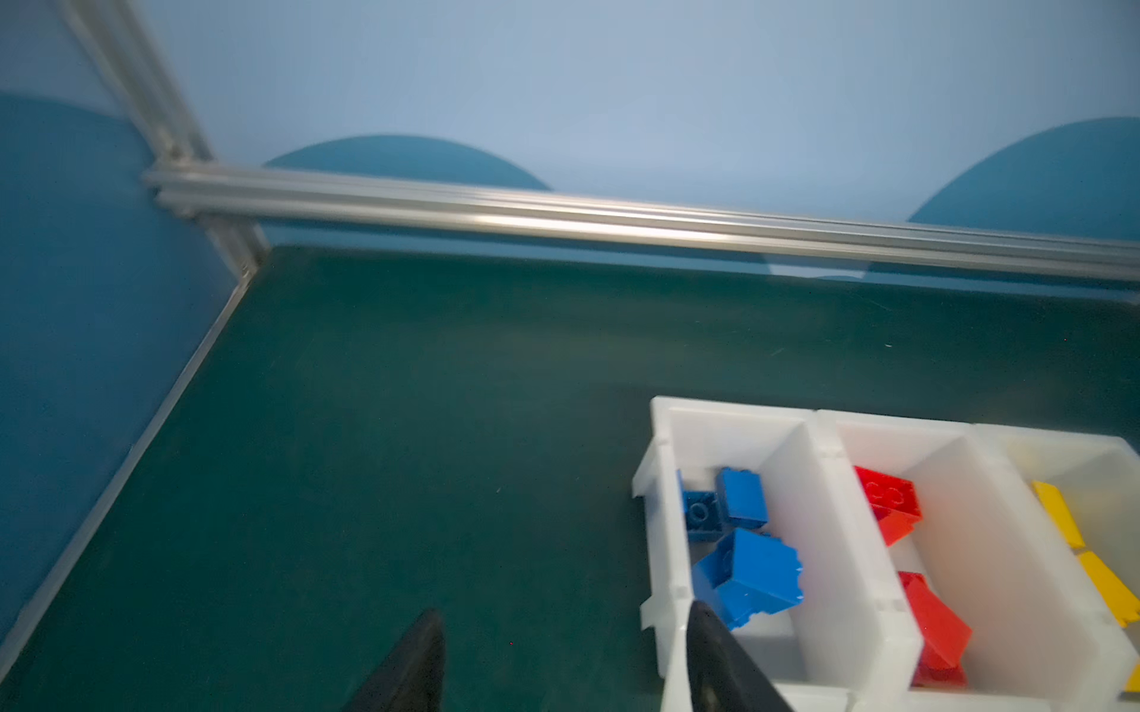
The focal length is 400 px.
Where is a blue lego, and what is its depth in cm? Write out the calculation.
Pixel: (738, 483)
Edges: (718, 502), (763, 493)
Size in the image = √((763 − 718)² + (502 − 493)²) = 46 px
True size ≈ 3.7 cm
Depth = focal length × true size ÷ size in the image = 400 × 3.7 ÷ 46 = 32.2 cm
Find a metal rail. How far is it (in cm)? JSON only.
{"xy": [199, 188], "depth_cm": 37.0}
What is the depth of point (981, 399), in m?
0.407
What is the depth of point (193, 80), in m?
0.357
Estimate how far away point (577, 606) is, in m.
0.272
